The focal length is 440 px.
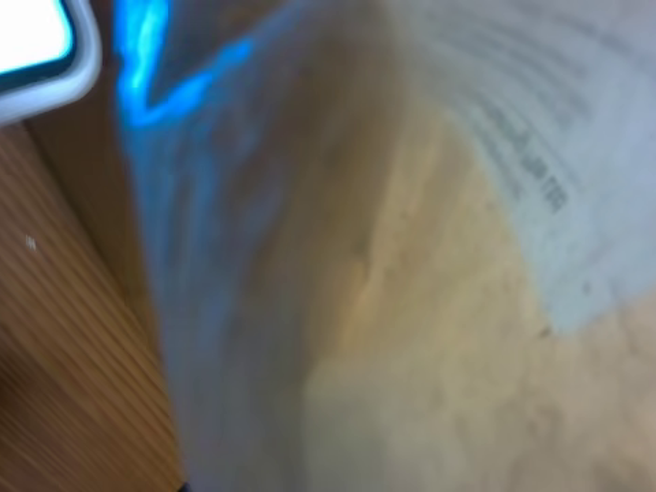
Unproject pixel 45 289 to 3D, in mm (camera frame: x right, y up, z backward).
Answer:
(-145, -22, -216)

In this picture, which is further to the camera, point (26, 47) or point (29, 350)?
point (29, 350)

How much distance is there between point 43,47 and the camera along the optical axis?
131 millimetres

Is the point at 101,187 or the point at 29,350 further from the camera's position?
the point at 101,187

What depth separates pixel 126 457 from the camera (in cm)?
26.5

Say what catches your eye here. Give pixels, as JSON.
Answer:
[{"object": "bag", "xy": [410, 274]}, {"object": "grey-white printed panel", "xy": [573, 163]}]

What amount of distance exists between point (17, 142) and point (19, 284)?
2.77 inches

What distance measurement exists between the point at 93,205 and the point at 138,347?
0.10 m

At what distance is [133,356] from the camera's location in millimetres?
280

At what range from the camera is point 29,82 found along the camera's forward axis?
5.03 inches

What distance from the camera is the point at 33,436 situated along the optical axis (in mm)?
203

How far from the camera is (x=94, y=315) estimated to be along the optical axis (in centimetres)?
24.9

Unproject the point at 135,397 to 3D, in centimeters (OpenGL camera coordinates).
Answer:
(-12.5, -9.8, -28.0)

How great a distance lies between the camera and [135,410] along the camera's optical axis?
0.28 meters

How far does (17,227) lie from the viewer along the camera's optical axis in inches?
7.99

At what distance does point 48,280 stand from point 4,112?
123 mm

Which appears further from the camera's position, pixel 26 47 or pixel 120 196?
pixel 120 196

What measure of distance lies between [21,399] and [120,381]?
7.1cm
